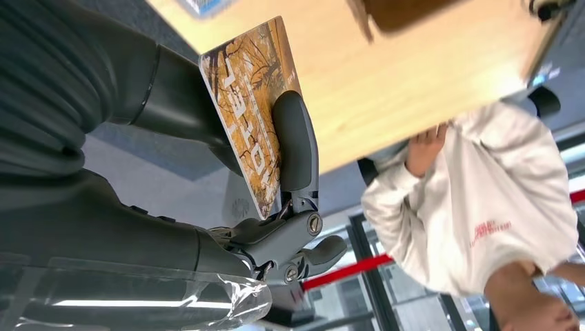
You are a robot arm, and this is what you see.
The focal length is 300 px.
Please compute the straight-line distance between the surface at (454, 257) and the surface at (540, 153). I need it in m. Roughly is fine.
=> I get 0.29 m.
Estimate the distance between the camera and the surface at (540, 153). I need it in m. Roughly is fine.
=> Looks like 0.63 m.
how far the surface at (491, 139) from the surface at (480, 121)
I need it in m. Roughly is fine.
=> Close to 0.05 m.
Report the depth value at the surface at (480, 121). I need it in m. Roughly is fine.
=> About 0.66 m from the camera.
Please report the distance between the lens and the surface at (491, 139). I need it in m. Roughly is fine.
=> Maybe 0.66 m.
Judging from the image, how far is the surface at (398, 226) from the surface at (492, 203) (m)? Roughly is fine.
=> About 0.20 m.
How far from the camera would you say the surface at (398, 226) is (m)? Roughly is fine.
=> Approximately 0.72 m.
